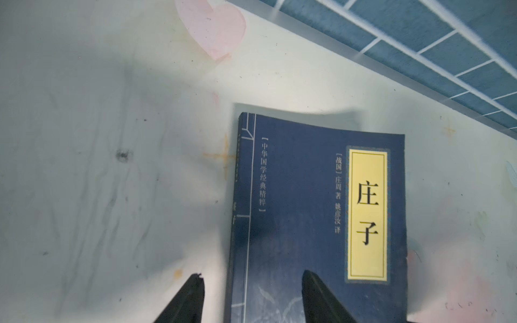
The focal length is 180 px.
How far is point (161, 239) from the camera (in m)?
0.107
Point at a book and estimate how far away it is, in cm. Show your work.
Location: (318, 212)
Endpoints: (232, 217), (405, 220)
Size in the image = √((405 - 232)² + (220 - 217)²) = 173 px
Real size ≈ 12.9 cm
Depth = focal length · real size / size in the image = 180 · 12.9 / 173 = 13.4 cm
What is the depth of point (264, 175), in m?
0.126
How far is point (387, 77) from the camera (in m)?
0.229
